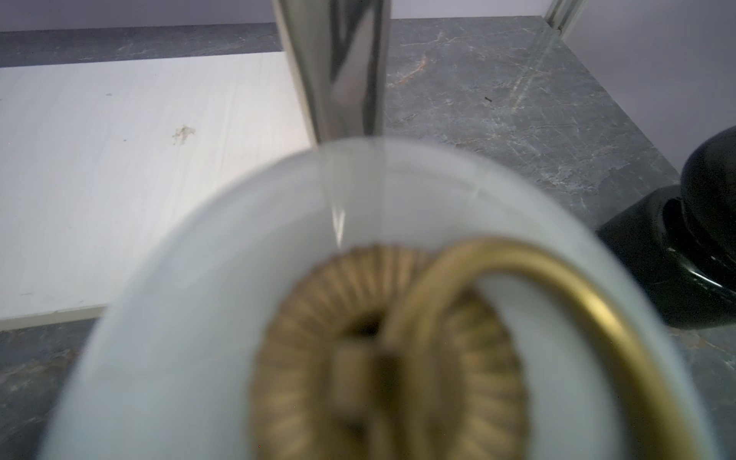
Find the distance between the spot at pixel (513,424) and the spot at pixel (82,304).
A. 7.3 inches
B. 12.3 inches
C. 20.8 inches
A.
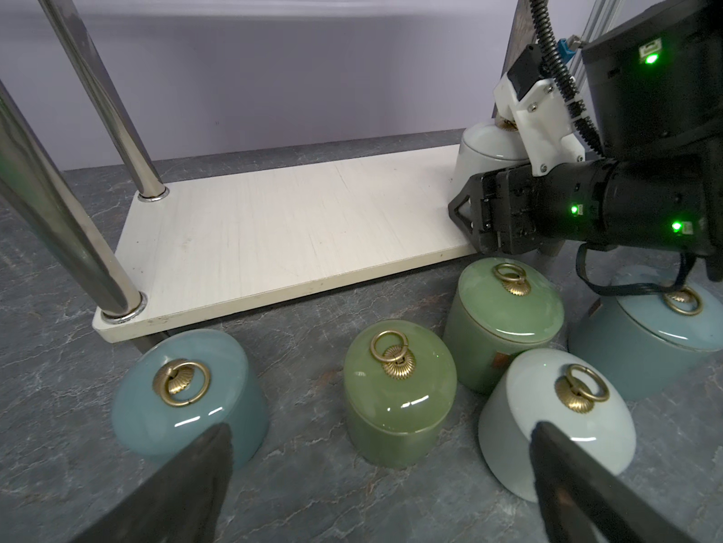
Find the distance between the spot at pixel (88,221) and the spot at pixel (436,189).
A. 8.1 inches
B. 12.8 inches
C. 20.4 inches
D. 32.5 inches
B.
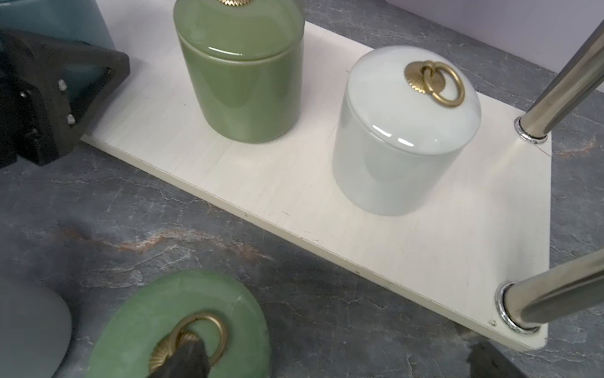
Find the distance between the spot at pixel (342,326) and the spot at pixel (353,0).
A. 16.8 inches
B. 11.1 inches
A.
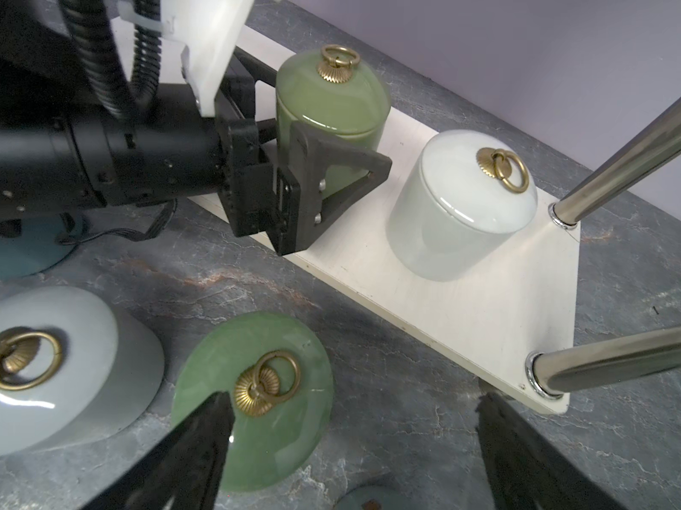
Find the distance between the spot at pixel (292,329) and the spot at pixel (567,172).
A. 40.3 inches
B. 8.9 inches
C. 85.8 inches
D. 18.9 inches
D.
